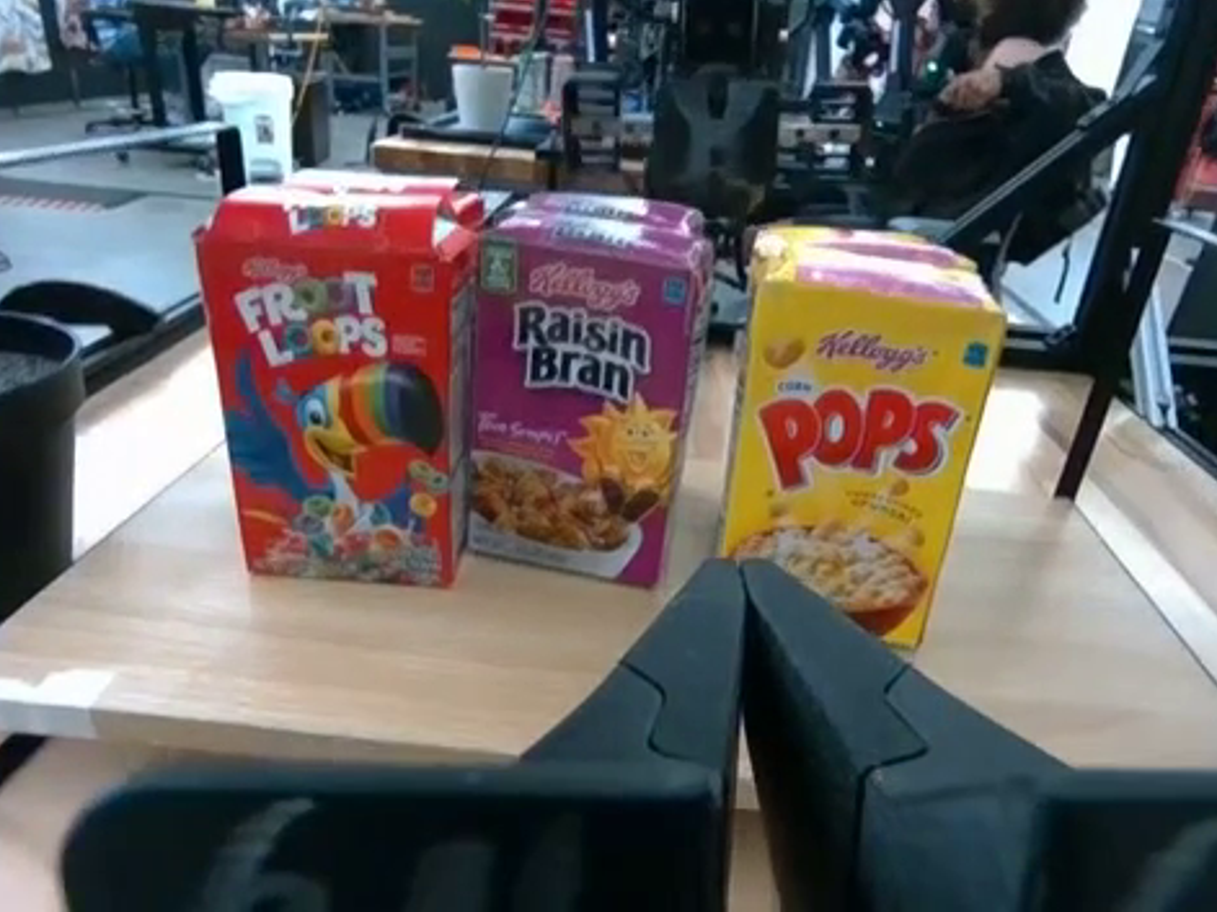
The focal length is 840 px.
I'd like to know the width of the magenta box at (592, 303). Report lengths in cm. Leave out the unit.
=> 7.5
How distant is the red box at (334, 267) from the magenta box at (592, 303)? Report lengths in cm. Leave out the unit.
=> 7.9
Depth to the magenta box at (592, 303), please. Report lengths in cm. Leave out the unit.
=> 27.1
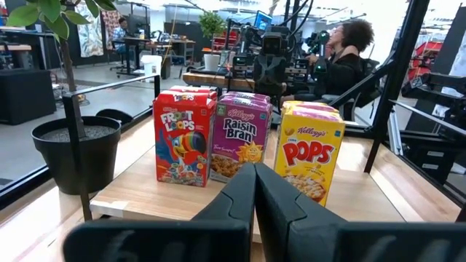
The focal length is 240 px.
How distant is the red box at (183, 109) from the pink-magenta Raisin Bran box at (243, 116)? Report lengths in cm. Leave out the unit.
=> 7.9
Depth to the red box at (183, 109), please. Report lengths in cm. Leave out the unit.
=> 30.8
